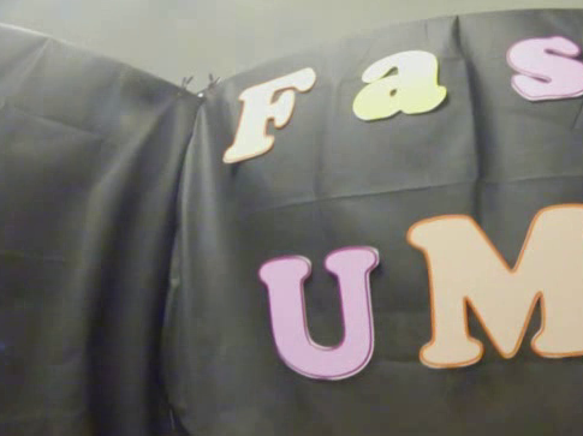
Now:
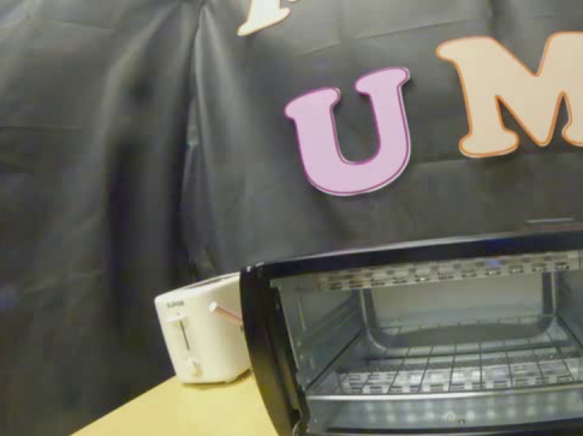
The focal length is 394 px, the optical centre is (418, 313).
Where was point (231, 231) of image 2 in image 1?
[206, 385]
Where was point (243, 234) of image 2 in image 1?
[217, 390]
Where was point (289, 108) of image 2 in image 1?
[263, 271]
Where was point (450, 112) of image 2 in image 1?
[417, 305]
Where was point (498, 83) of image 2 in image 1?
[468, 281]
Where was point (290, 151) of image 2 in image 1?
[263, 317]
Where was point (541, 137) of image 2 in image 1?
[507, 348]
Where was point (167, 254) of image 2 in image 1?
[146, 393]
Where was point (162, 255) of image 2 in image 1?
[142, 394]
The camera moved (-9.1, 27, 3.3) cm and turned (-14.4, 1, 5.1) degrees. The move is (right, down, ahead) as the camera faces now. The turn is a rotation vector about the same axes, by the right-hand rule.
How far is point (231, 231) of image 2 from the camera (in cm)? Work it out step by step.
Match in image 1: (206, 385)
Lens distortion: too large to triangulate
Depth ~ 90.9 cm
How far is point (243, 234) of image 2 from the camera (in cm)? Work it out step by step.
Match in image 1: (217, 390)
Lens distortion: too large to triangulate
Depth ~ 91.3 cm
